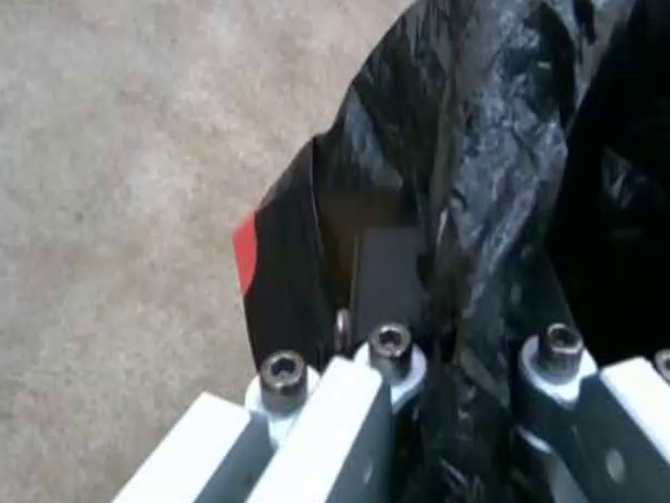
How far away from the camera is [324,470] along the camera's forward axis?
76 millimetres

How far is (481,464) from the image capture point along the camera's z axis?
9.1 cm

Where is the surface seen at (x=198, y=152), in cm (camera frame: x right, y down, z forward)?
(-14.1, -8.0, 58.5)

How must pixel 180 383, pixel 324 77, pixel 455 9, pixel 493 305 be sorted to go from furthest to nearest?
pixel 324 77
pixel 180 383
pixel 455 9
pixel 493 305

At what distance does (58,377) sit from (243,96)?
353 mm

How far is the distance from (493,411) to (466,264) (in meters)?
0.020

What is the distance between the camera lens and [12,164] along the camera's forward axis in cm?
47.6

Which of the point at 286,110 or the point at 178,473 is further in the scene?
the point at 286,110

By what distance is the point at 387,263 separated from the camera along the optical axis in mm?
115

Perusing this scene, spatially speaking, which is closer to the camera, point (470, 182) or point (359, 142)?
point (470, 182)

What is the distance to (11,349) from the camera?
1.303 ft

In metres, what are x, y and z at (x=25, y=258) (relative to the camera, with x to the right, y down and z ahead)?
(-0.233, 0.003, 0.437)

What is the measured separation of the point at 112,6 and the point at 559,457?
676 millimetres

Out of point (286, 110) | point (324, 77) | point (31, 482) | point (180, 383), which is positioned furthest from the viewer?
point (324, 77)

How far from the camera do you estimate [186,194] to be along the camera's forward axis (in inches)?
21.49

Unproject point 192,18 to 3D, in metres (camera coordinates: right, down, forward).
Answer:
(-0.180, -0.227, 0.709)

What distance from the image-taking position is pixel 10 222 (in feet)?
1.468

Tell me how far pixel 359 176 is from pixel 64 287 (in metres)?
0.367

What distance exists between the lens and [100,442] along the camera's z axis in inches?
15.40

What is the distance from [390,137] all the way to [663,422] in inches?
3.31

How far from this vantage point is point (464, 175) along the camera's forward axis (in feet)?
0.330

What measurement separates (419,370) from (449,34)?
0.208 feet

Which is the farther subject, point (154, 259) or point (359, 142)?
point (154, 259)
